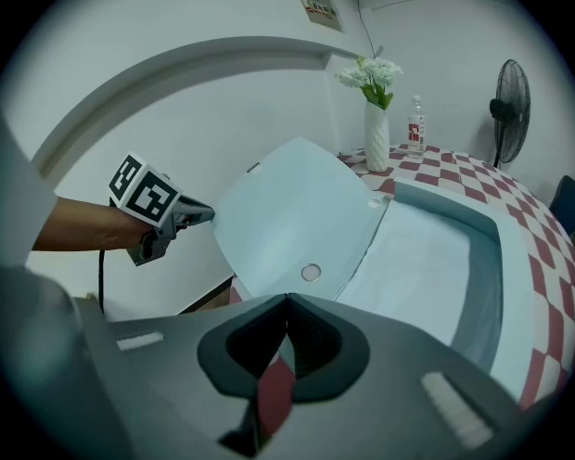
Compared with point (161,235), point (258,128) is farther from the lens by 57.0 centimeters.
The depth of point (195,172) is 65.2 centimeters.
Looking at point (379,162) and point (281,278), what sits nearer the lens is point (281,278).
